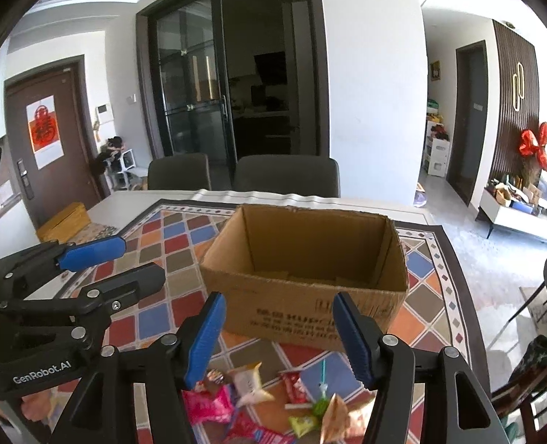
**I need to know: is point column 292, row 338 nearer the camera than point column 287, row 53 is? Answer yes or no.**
Yes.

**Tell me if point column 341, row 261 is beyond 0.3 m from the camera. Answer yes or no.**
Yes.

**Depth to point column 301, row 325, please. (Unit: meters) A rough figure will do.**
0.25

